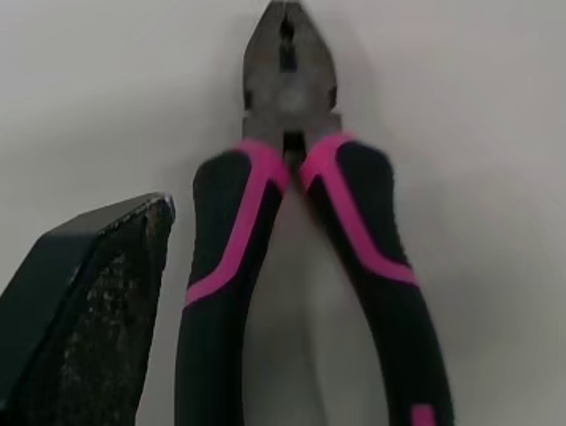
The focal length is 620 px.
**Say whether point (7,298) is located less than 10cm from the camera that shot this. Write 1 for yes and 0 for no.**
1

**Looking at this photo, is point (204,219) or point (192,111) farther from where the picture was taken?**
Point (192,111), it's more distant.

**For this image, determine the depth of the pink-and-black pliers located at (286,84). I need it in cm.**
Roughly 14.6cm.

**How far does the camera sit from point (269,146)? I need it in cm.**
I'd estimate 13.9cm.

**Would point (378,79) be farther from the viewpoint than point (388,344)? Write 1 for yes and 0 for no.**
1

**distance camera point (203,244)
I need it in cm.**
Roughly 12.7cm.

